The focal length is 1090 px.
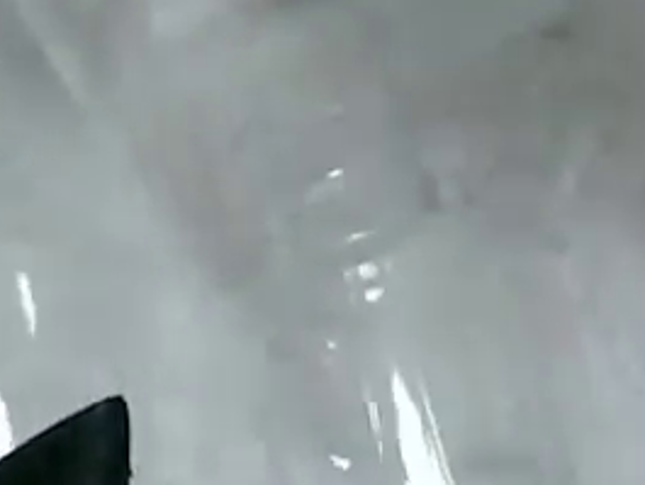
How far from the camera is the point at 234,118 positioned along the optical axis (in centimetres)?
13.5

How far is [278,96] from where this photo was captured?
5.30 inches

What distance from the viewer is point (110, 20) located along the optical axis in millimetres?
130

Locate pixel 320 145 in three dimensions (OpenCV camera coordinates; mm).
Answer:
(0, -12, 137)

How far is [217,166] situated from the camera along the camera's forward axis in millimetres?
137

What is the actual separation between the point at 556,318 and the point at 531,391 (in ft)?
0.04

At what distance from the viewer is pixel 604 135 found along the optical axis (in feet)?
0.45

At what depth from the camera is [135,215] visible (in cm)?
13.9

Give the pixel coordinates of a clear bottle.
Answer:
(380, 300)

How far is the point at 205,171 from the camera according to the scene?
0.14 meters

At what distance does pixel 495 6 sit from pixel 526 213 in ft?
0.09

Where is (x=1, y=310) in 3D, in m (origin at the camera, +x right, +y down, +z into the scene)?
(-0.043, 0.009, 0.144)

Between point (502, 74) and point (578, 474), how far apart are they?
0.06 meters

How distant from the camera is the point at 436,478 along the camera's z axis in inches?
6.04
